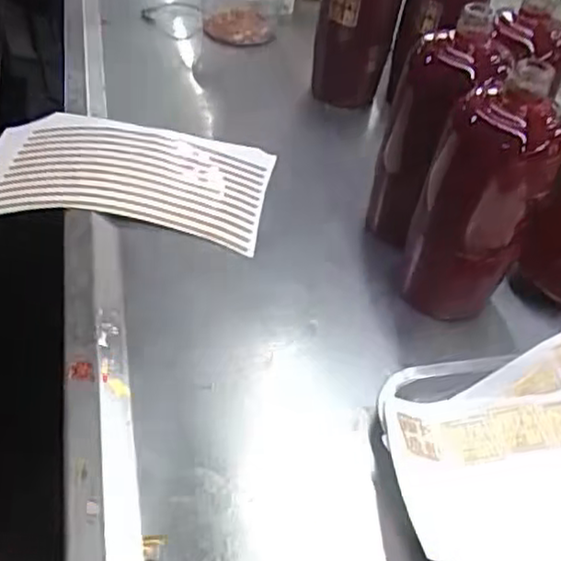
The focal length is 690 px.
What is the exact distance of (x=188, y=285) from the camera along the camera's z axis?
555mm

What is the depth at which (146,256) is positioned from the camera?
1.893 feet

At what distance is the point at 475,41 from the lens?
1.781 feet

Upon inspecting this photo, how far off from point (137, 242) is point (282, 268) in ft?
0.41

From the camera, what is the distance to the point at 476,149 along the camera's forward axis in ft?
1.64

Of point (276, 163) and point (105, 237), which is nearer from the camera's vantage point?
point (105, 237)

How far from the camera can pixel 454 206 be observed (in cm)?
52.4

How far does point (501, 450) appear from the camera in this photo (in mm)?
466

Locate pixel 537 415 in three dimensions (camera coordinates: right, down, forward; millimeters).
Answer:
(177, 94, 485)

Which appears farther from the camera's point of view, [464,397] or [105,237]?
[105,237]

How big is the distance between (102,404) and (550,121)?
0.35 meters

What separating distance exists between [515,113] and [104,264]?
31.9 cm

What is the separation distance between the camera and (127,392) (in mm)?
466

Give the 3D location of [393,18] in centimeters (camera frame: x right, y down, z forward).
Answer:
(11.9, -27.9, 78.4)

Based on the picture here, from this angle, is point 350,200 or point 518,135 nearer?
point 518,135

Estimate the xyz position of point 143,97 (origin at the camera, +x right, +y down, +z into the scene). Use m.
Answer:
(-0.251, -0.329, 1.268)

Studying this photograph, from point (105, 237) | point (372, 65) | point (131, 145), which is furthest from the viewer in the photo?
point (372, 65)

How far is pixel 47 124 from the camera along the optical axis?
2.194 ft

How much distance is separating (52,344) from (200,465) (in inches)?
9.90

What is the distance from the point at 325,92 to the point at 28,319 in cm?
43.1

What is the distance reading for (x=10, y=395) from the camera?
628 millimetres

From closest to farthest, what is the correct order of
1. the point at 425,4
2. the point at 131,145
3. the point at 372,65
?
the point at 131,145
the point at 425,4
the point at 372,65

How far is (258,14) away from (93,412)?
2.148 feet
